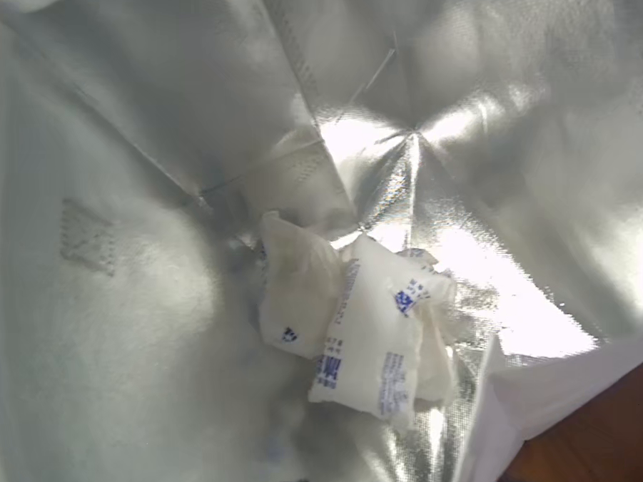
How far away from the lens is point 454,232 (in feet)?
1.090

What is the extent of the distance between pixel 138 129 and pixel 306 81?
0.093 metres

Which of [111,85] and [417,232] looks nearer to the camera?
[111,85]

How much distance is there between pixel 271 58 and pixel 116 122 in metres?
0.079

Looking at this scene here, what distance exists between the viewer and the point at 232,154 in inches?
10.76

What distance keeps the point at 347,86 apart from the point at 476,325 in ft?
0.547

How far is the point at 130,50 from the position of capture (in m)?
0.205

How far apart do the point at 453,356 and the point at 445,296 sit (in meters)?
0.038

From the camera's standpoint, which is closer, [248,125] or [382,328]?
[248,125]

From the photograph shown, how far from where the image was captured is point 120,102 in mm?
217

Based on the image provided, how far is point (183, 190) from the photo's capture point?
267mm

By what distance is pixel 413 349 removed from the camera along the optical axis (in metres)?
0.300

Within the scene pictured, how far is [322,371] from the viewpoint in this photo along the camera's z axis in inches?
12.04

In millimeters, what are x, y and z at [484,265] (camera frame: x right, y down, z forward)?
(114, 16, 320)

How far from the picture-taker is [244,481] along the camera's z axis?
236 millimetres

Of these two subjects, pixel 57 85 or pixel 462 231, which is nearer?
pixel 57 85

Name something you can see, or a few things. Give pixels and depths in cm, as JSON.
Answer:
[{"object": "ice pack", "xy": [373, 333], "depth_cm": 31.2}]

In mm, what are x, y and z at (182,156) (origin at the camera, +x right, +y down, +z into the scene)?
(-68, -40, 254)
